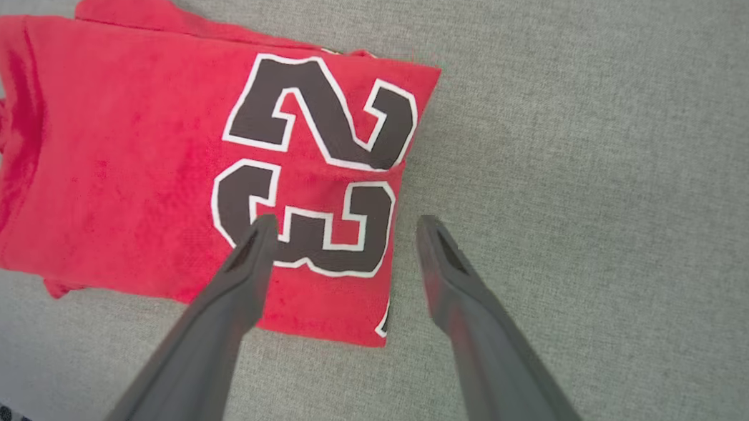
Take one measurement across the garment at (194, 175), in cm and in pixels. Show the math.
Physical span ~ 14.4 cm
Opposite edges: (173, 298), (221, 24)
Span in the image = sqrt((221 - 173)**2 + (298 - 24)**2) = 278 px
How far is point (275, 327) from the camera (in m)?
0.17
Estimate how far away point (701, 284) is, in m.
0.15
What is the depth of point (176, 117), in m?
0.16
